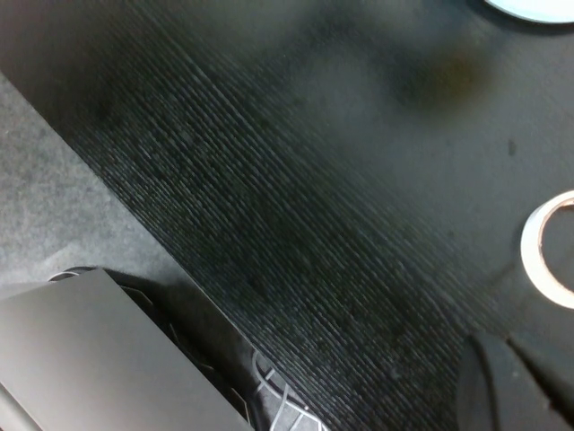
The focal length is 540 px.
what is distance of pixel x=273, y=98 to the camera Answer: About 0.486 metres
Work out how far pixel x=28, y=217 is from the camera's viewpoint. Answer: About 1.271 metres
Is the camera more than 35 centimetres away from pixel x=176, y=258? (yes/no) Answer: Yes
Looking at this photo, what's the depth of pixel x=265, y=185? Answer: About 0.471 metres
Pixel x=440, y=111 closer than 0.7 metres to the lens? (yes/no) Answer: Yes
